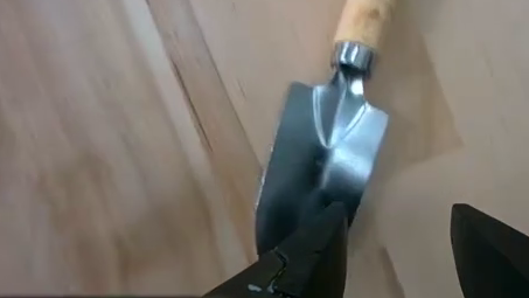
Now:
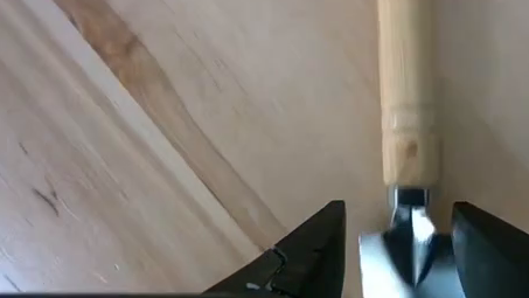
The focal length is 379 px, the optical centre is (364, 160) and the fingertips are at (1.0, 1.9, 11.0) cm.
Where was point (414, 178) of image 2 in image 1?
[368, 38]
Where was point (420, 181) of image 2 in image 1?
[372, 44]
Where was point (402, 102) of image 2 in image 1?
out of view
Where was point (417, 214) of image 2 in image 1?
[353, 85]
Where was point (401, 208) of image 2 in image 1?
[340, 72]
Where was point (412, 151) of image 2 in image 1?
[375, 15]
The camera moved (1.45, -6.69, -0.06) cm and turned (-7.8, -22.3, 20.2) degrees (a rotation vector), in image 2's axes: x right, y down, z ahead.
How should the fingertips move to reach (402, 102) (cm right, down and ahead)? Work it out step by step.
Match in image 1: out of view, so can't triangulate
Depth ~ 12.2 cm
Right of the camera = (x - centre x) * depth / focal length = (402 - 364) * 12.2 / 379 = 1.2 cm
Down from the camera = (y - centre y) * depth / focal length = (102 - 160) * 12.2 / 379 = -1.9 cm
Offset = (right, down, depth) - fingertips = (1.2, -1.9, 12.2) - (1.0, 1.9, 11.0) = (0.2, -3.8, 1.2) cm
If I closed now, would that point be between the fingertips? no
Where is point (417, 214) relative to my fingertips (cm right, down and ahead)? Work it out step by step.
Match in image 1: (353, 85)
Lens distortion: small
Corrected for the turn = (353, 85) rotated by (7.8, 22.3, -20.2) degrees = (468, 6)
Disparity in y = 6 - 214 = -208 px
Pixels from centre = 6 - 160 = -154 px
Depth = (focal length * move down - pixels from centre * move ahead) / disparity = (379 * (-6.69) - (-154) * (-0.06)) / (-208) = (-2535.51 - 9.24) / (-208) = -2544.75 / (-208) = 12.2 cm
Right of the camera = (x - centre x) * depth / focal length = (417 - 364) * 12.2 / 379 = 1.7 cm
Down from the camera = (y - centre y) * depth / focal length = (214 - 160) * 12.2 / 379 = 1.7 cm
Offset = (right, down, depth) - fingertips = (1.7, 1.7, 12.2) - (1.0, 1.9, 11.0) = (0.7, -0.2, 1.2) cm
If I closed now, would that point be between the fingertips? maybe
